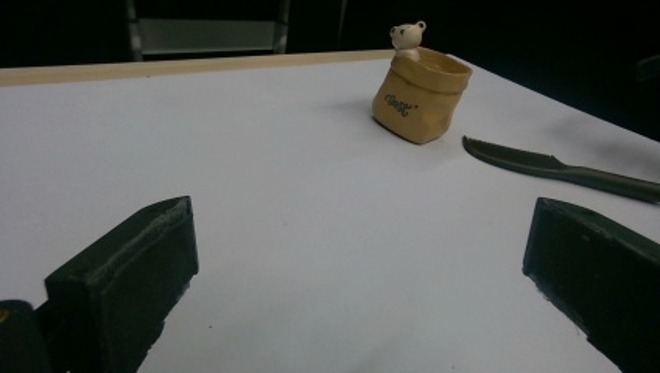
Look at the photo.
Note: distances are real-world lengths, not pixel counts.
- est. distance pixel x=340, y=300 to pixel x=495, y=266: 120 millimeters.
- pixel x=254, y=22 depth value: 1730 millimeters.
- farthest of pixel x=200, y=146 and pixel x=21, y=288: Pixel x=200, y=146.
- depth of pixel x=340, y=300: 190 millimeters.
- d(pixel x=322, y=89, pixel x=21, y=288): 346 millimeters.
